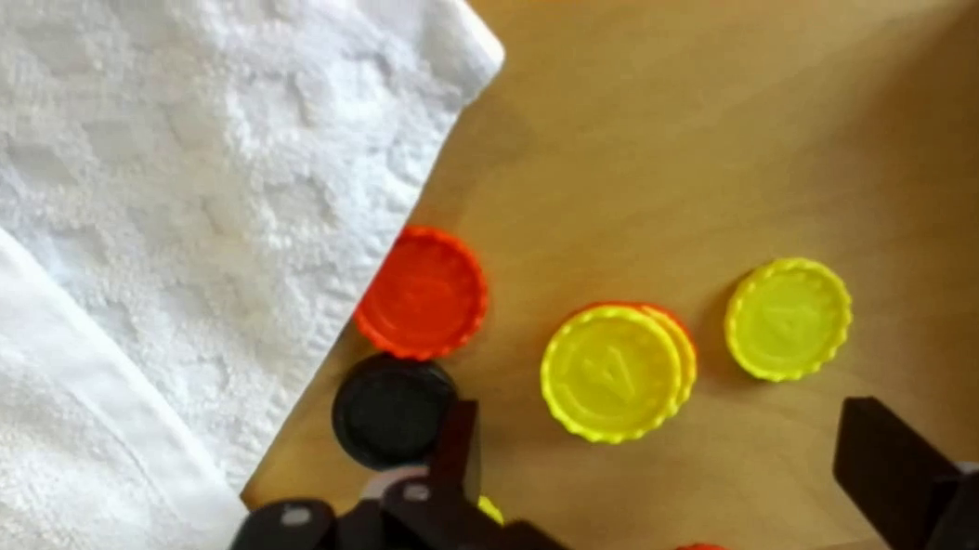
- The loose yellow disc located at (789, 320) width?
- about 33 millimeters
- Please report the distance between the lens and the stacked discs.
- about 155 millimeters
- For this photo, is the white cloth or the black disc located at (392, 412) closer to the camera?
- the white cloth
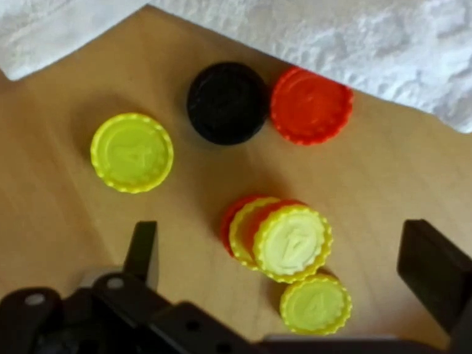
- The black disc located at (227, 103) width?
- about 31 millimeters
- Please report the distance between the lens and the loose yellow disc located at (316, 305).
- about 202 millimeters
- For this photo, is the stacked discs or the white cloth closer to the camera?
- the white cloth
